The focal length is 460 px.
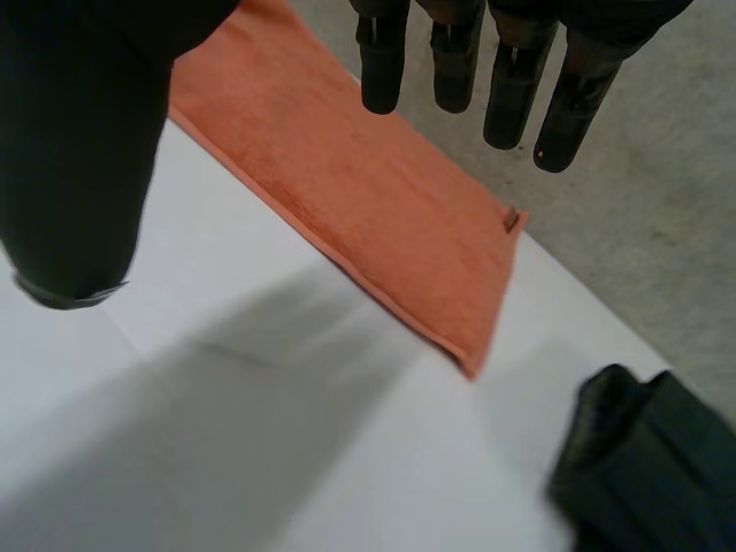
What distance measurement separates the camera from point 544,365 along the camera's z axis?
38.9 cm

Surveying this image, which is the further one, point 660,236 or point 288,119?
point 660,236

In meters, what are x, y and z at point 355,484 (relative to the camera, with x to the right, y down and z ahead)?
(-0.004, 0.099, 0.210)

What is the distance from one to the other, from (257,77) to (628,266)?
19.79 inches

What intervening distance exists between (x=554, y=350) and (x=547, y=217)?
0.256 m

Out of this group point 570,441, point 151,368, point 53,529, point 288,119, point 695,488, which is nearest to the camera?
point 53,529

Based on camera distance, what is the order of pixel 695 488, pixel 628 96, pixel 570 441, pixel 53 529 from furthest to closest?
pixel 628 96
pixel 570 441
pixel 695 488
pixel 53 529

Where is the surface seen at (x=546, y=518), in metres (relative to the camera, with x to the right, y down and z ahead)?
(0.107, 0.144, 0.264)

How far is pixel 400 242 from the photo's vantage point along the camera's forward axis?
381 millimetres

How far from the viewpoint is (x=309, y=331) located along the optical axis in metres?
0.261

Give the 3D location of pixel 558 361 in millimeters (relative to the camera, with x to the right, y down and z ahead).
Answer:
(176, 81, 408)

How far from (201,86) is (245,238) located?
170 millimetres

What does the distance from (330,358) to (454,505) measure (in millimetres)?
100

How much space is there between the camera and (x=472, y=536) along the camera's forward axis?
226mm

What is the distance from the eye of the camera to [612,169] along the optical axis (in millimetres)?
561

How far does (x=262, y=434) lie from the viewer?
20.2cm

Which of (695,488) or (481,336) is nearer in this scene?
(695,488)

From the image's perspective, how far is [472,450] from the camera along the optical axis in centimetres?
26.8

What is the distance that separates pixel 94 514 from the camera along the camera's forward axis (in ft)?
0.490

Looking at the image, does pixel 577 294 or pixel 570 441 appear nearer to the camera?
pixel 570 441

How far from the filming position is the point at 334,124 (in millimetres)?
452

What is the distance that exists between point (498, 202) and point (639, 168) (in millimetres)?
171

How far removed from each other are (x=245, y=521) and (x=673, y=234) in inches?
22.99
